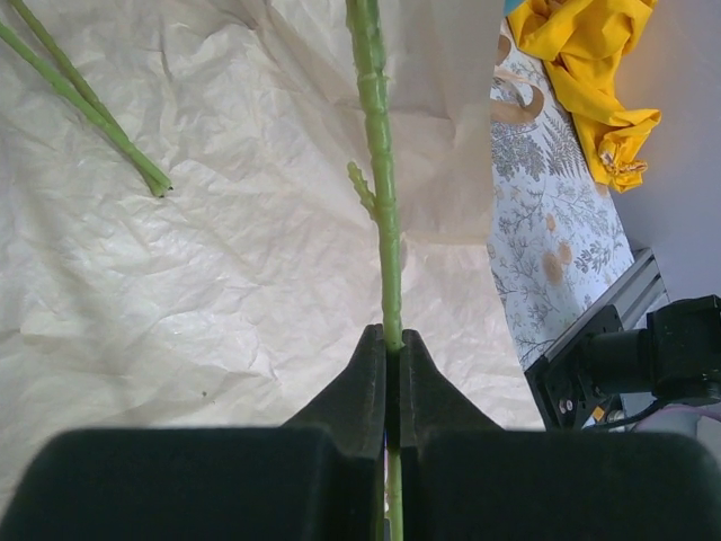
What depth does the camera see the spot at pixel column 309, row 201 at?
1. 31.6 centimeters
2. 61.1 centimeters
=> 1
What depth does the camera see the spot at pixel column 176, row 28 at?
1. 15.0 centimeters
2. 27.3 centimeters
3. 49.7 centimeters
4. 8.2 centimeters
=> 2
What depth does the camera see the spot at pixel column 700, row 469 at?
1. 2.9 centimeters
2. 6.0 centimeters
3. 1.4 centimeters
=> 1
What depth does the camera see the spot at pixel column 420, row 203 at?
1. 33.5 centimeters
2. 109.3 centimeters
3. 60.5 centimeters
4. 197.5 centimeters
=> 1
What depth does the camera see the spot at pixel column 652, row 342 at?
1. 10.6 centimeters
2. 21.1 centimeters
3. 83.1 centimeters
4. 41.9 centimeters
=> 4
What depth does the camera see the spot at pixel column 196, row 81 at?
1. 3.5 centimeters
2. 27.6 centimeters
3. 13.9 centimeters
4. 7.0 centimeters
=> 2
